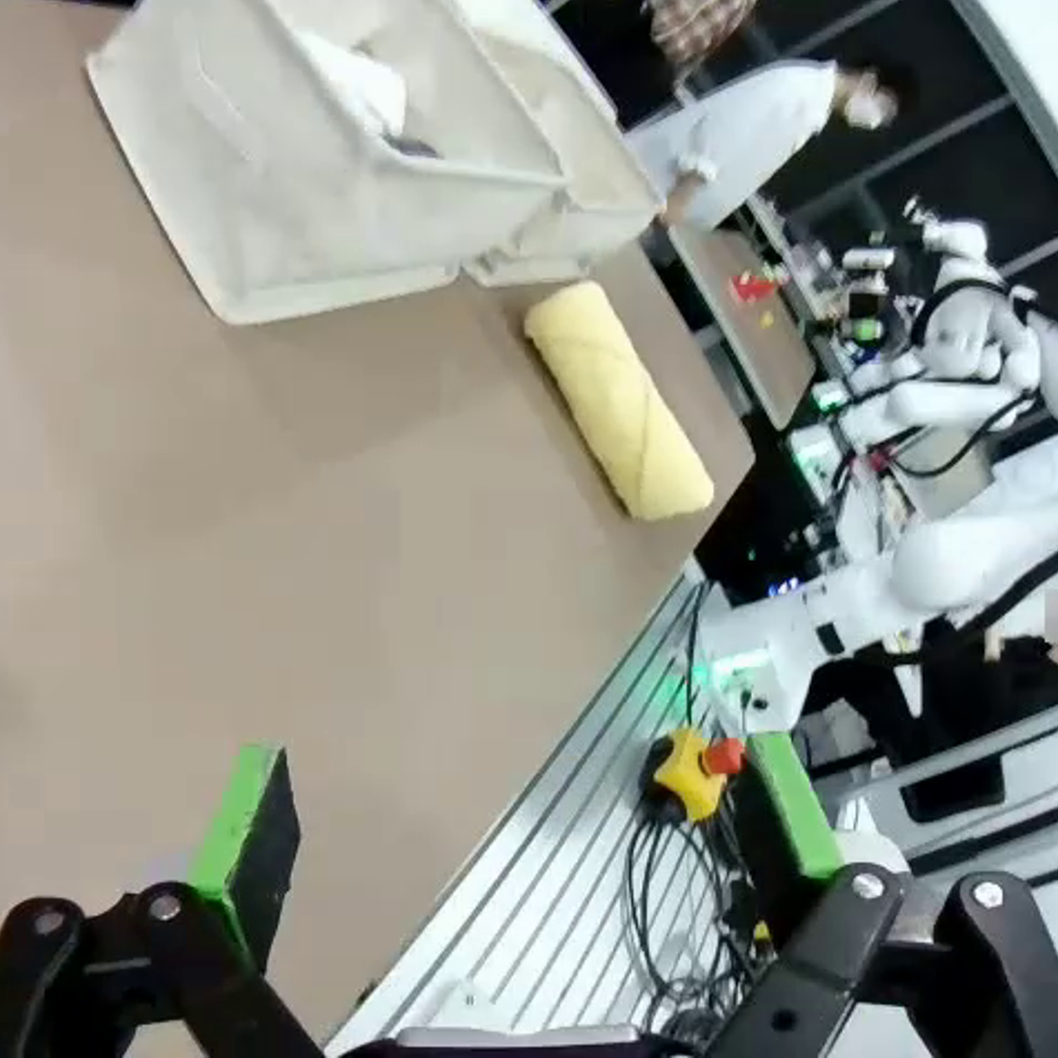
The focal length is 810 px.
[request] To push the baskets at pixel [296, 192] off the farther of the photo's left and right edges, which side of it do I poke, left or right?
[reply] left
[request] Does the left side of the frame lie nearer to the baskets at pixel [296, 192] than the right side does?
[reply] yes
